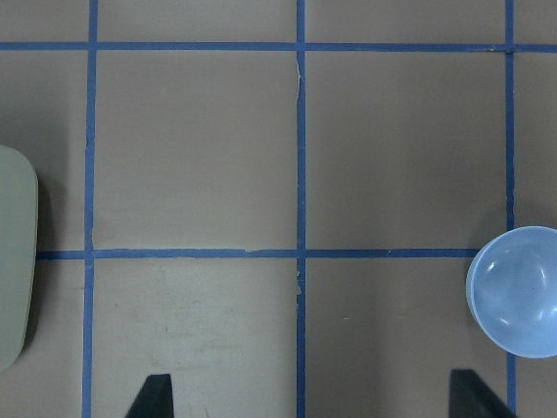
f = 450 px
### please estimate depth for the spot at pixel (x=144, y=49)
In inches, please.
20.5 in

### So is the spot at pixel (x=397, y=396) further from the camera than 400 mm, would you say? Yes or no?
yes

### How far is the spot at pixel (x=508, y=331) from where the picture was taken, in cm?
50.2 cm

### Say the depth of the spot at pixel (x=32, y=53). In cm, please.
51.6 cm

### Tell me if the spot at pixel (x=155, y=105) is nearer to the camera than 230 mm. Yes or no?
no

